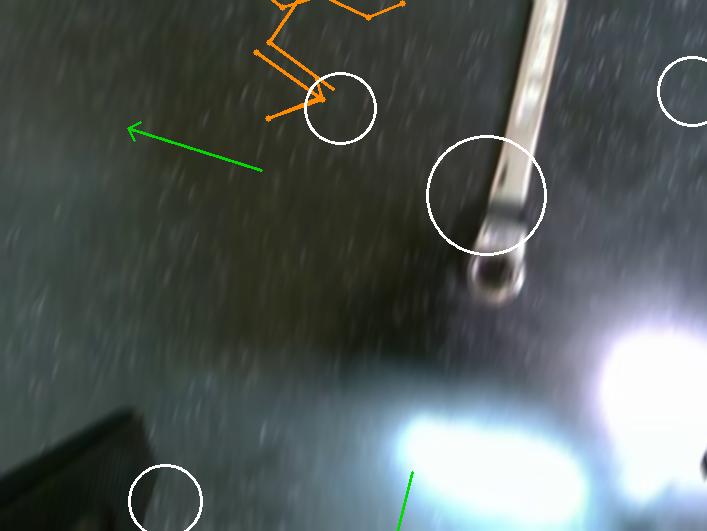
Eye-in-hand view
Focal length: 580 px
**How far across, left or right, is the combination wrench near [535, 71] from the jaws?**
Just about 3.2 cm to the right.

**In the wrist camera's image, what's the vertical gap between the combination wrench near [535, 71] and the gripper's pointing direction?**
Estimate: 3.5 cm up.

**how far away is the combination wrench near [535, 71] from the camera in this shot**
I'd say 19.9 cm.

